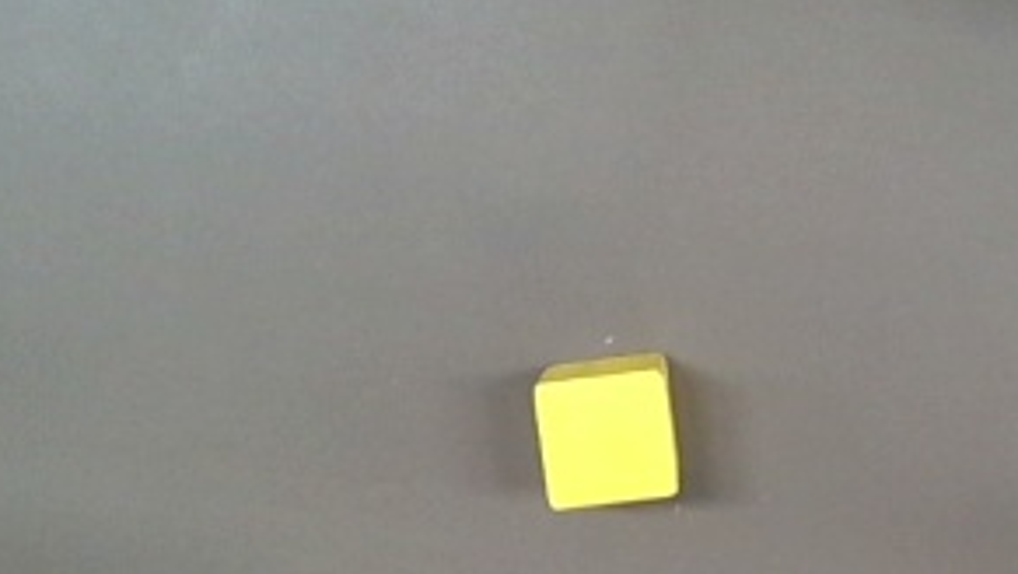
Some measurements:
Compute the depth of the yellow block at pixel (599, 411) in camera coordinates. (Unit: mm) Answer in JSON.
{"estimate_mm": 510}
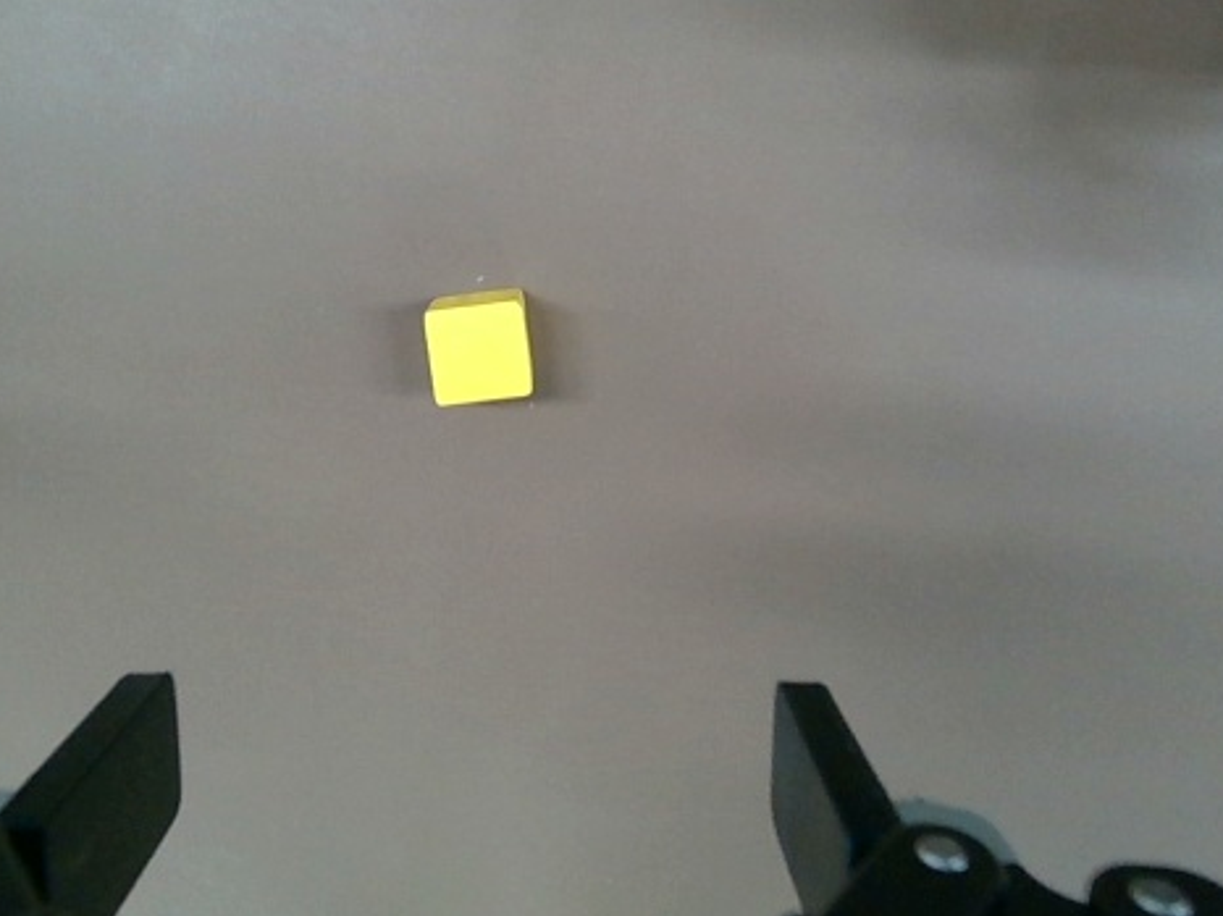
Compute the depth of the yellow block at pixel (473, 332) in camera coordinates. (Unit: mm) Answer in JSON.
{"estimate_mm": 510}
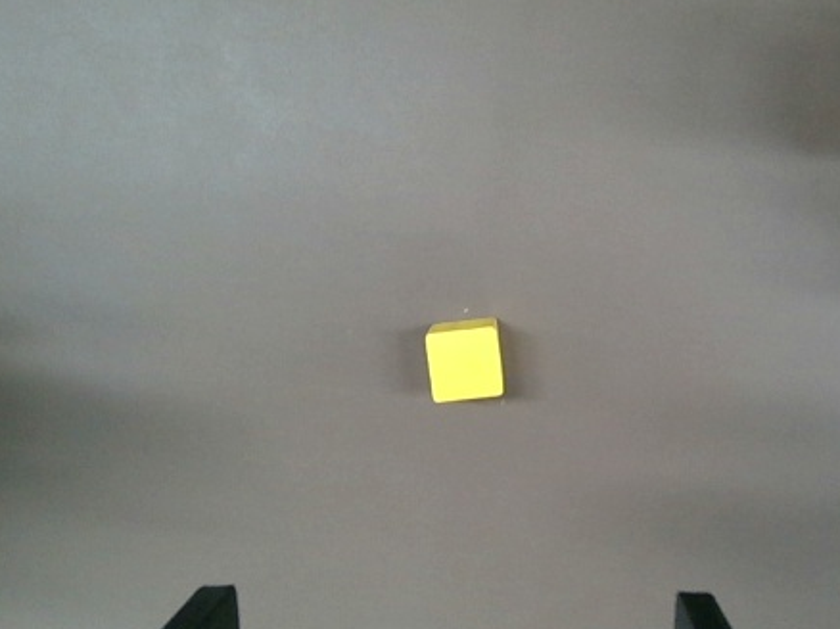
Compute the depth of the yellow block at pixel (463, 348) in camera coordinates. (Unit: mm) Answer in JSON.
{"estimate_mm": 514}
